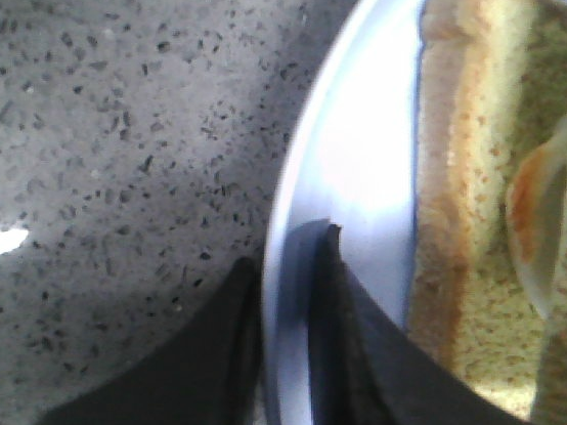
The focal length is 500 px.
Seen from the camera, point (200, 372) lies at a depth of 3 inches.
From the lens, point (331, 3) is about 5 inches away.
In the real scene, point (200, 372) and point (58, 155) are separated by 3 inches, point to point.
